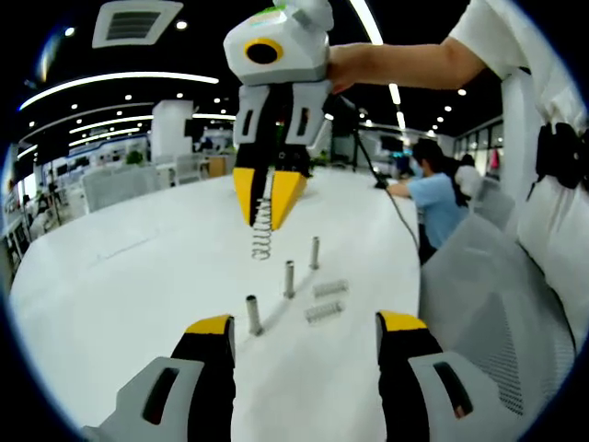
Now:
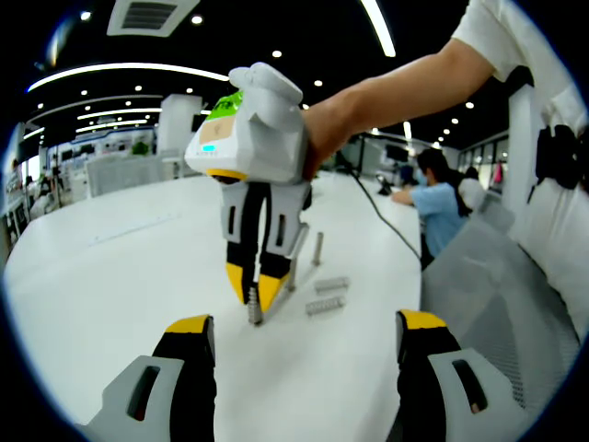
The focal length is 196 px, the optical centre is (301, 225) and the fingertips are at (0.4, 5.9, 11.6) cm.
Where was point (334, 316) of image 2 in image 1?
[333, 320]
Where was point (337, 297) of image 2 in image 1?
[335, 302]
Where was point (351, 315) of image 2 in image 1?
[350, 318]
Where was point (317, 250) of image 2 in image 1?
[314, 255]
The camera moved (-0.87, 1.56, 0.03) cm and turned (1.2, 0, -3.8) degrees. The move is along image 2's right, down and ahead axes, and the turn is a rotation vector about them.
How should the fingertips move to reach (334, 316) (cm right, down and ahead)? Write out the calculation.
In image 1: (333, 320)
Lens distortion: too large to triangulate
Estimated depth ≈ 22.7 cm
Right of the camera ≈ 4.2 cm
Down from the camera ≈ 11.6 cm
From the fingertips = (right, down, depth) - fingertips = (4.2, 11.6, 22.7) - (0.4, 5.9, 11.6) = (3.8, 5.7, 11.1) cm
Between the fingers? no
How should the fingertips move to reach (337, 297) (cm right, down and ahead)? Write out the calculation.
In image 1: (335, 302)
Lens distortion: small
Without the rotation = (335, 302) rotated by (-1.2, 0, 3.8) degrees = (330, 309)
Disparity in y = 309 - 297 = 12 px
Pixels from centre = 309 - 225 = 84 px
Depth = (focal length * move down - pixels from centre * move ahead) / disparity = (196 * 1.56 - 84 * 0.03) / 12 = (305.76 - 2.52) / 12 = 303.24 / 12 = 25.3 cm
Right of the camera ≈ 4.9 cm
Down from the camera ≈ 10.0 cm
From the fingertips = (right, down, depth) - fingertips = (4.9, 10.0, 25.3) - (0.4, 5.9, 11.6) = (4.5, 4.1, 13.7) cm
Between the fingers? no
